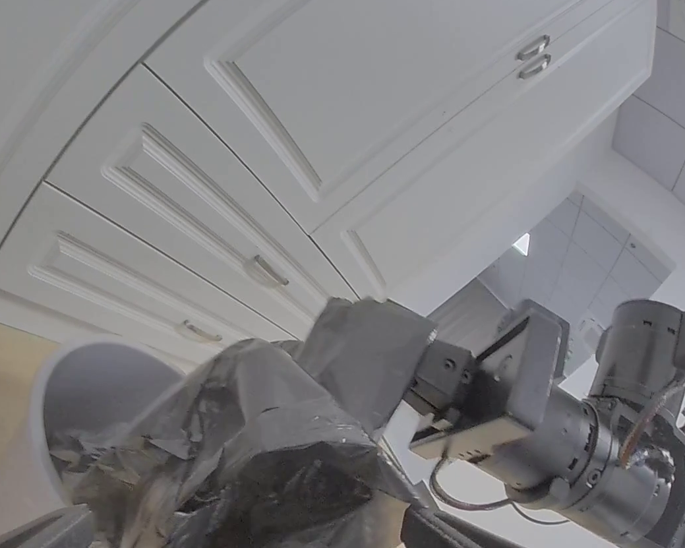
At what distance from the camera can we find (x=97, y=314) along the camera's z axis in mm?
467

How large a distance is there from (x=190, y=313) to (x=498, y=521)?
198.8 cm

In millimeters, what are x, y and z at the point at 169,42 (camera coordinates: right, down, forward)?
(-171, -269, 319)

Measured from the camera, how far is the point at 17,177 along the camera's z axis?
28.7cm

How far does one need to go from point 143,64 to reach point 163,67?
0.02 m

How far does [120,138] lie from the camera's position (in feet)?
1.14

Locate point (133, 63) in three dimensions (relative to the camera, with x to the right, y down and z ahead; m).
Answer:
(-0.210, -0.247, 0.309)

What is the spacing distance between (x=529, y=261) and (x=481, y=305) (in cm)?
198.1

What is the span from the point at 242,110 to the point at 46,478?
450 millimetres

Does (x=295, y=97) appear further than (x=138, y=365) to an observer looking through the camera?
Yes

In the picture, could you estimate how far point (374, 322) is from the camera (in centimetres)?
16.3

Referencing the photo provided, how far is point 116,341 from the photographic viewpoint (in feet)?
0.92

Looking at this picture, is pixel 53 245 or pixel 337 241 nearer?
pixel 53 245

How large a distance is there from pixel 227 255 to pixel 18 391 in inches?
15.78

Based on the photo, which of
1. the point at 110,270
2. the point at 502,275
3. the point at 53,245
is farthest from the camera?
the point at 502,275

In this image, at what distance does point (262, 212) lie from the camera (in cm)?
54.7

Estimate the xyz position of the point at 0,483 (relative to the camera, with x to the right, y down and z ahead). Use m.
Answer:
(-0.277, 0.166, 0.153)

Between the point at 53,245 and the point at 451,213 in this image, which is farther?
the point at 451,213

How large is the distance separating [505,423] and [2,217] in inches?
20.73

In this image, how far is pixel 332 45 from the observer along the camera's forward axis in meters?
0.43

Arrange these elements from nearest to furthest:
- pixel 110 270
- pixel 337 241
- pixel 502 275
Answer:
1. pixel 110 270
2. pixel 337 241
3. pixel 502 275

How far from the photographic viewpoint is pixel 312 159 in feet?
1.76

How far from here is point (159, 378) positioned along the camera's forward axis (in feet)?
1.08
